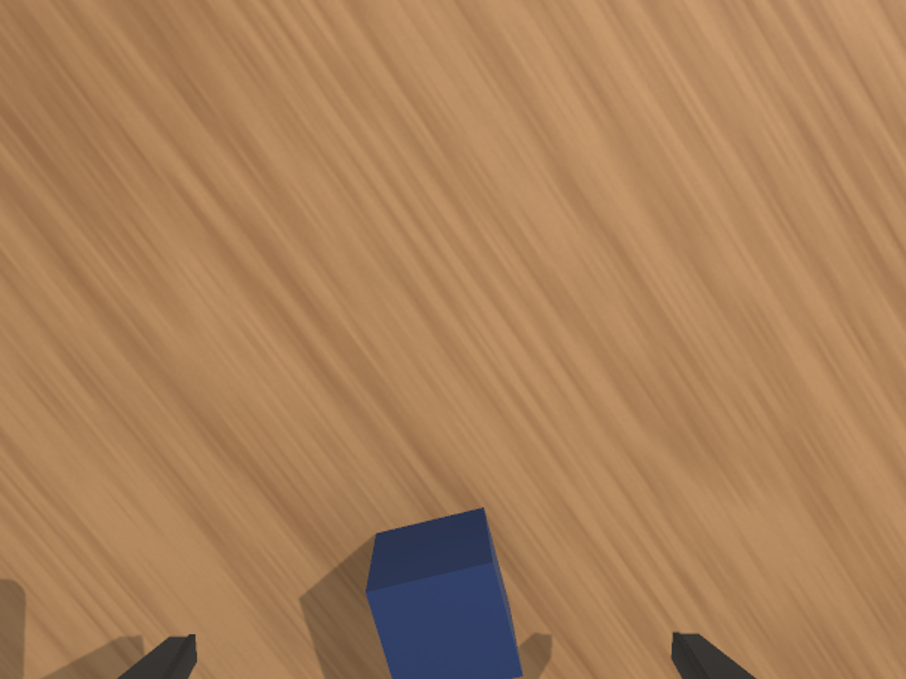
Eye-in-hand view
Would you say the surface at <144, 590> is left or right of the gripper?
left

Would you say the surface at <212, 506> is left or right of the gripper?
left

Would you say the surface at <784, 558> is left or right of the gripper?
right

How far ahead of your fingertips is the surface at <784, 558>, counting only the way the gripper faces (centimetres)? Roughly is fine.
3

